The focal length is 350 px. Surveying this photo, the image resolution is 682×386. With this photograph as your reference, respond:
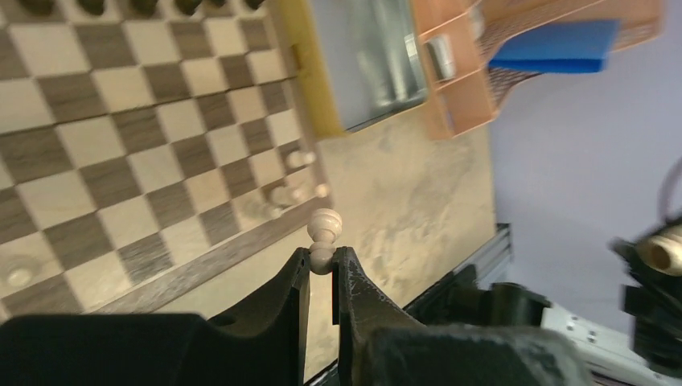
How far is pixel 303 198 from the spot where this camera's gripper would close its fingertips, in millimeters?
210

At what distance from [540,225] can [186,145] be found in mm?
746

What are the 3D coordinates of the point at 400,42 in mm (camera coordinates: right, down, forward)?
(73, -205, 457)

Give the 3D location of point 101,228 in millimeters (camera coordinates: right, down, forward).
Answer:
(-166, 22, 232)

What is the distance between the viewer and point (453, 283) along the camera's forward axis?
0.612 m

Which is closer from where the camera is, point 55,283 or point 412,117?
point 55,283

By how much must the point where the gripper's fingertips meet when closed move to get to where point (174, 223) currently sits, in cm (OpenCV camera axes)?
(-12.5, -0.4, 11.8)

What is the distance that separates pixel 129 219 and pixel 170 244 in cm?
3.5

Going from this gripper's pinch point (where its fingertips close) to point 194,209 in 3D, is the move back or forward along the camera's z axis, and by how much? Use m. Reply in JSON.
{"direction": "forward", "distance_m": 0.129}

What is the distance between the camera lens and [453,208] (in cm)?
63.6

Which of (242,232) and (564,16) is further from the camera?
(564,16)

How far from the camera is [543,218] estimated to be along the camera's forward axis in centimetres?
75.1

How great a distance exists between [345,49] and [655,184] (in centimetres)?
60.1

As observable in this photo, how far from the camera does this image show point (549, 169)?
0.719 metres

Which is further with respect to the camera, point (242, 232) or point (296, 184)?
point (296, 184)

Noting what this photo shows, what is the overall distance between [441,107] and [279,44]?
0.279m

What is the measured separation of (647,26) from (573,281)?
0.494m

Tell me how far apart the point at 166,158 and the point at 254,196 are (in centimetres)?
8.1

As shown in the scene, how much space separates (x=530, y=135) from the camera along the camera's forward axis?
729mm

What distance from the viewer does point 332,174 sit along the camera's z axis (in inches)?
16.51

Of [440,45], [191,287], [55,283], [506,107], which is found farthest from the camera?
[506,107]

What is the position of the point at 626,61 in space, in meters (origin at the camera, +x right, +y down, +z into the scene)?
(0.488, -0.234, 0.594)

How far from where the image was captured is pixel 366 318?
74 mm

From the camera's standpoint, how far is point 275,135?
330mm

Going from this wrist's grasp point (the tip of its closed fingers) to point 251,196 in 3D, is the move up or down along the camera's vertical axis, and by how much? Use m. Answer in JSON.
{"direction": "up", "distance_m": 0.025}

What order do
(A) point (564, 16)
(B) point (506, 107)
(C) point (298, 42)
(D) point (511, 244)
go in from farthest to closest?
(D) point (511, 244), (B) point (506, 107), (A) point (564, 16), (C) point (298, 42)

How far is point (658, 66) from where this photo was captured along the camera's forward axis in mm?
569
